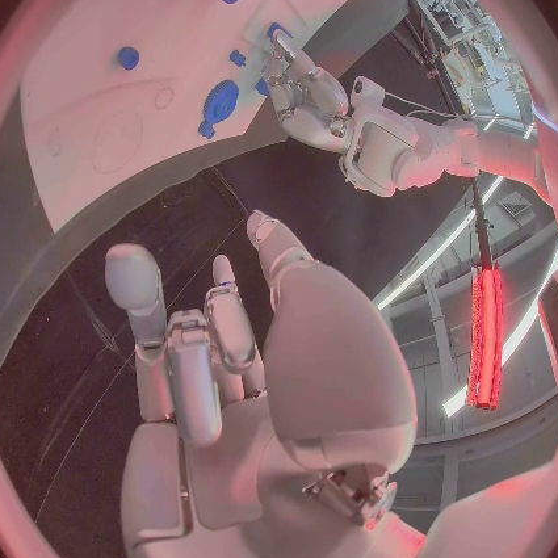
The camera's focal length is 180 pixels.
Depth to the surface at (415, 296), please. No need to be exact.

216 centimeters

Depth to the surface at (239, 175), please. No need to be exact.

96 centimeters

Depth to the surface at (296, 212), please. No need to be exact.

105 centimeters

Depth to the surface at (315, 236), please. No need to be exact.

110 centimeters

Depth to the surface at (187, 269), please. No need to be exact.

74 centimeters

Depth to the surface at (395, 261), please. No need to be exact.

110 centimeters

